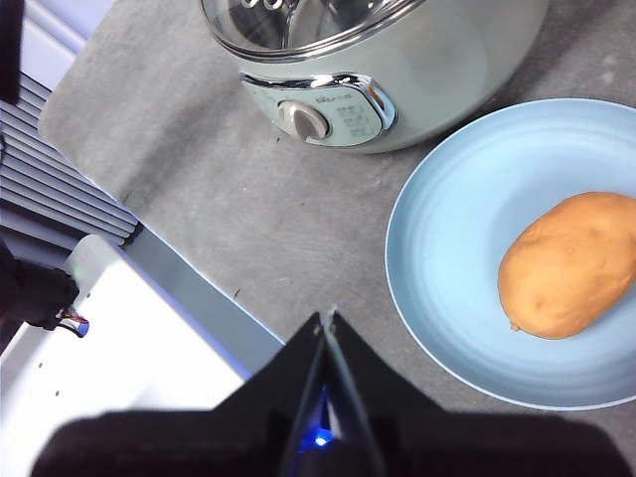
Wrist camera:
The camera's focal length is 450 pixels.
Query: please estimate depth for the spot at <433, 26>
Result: 0.260 metres
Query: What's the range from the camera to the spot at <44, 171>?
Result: 1.356 metres
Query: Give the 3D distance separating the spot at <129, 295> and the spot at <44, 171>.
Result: 1.135 metres
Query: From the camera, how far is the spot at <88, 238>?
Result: 0.523 metres
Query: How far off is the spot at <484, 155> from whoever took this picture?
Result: 0.330 metres
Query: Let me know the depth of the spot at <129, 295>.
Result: 0.460 metres
